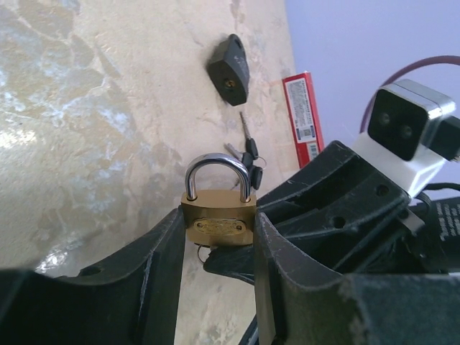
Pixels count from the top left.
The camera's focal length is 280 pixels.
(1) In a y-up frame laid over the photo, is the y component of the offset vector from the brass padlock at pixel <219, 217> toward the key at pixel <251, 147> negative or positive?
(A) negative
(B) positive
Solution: B
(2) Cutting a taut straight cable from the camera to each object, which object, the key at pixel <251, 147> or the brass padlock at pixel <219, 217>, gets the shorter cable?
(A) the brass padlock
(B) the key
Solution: A
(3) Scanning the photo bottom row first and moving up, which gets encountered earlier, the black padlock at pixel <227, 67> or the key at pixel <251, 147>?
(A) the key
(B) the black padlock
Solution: A
